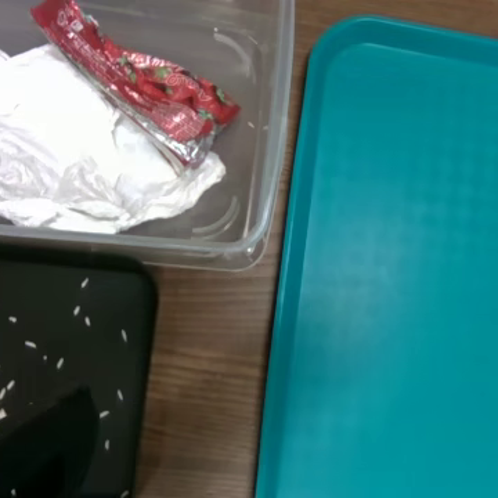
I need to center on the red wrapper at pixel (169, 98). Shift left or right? With the gripper as reference, the red wrapper at pixel (169, 98) sits to the left.
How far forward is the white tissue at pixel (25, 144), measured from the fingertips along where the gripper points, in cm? The approach depth from the fingertips to the white tissue at pixel (25, 144) is about 20.8 centimetres.
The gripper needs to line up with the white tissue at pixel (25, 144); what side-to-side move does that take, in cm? Relative to the jaws, the side-to-side position of the white tissue at pixel (25, 144) is 18.0 centimetres to the left.
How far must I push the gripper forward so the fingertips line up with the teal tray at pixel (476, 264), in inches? The approach depth from the fingertips to the teal tray at pixel (476, 264) is about 9.2 inches.
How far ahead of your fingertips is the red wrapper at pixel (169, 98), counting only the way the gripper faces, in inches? Along the tool axis, the red wrapper at pixel (169, 98) sits beyond the tool tip by 9.0 inches.
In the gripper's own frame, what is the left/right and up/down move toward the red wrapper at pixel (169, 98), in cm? The in-plane displacement from the gripper axis to the red wrapper at pixel (169, 98) amounts to 9.2 centimetres to the left and 3.3 centimetres up.
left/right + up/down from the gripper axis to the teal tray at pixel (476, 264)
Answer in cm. The alignment correction needed for the teal tray at pixel (476, 264) in the gripper frame is 12.5 centimetres to the right and 8.9 centimetres down.
